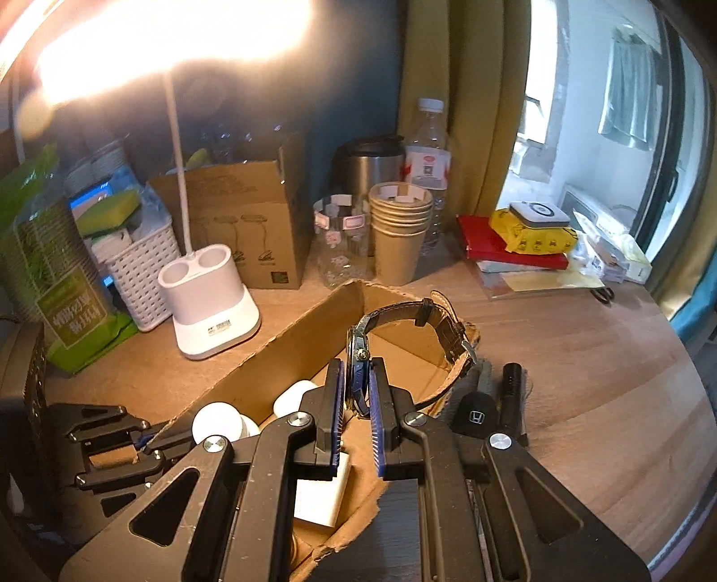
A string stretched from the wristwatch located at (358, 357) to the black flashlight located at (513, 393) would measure 18.7 cm.
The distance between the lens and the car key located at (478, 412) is 20.4 cm.
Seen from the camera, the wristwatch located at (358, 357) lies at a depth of 11.6 cm.
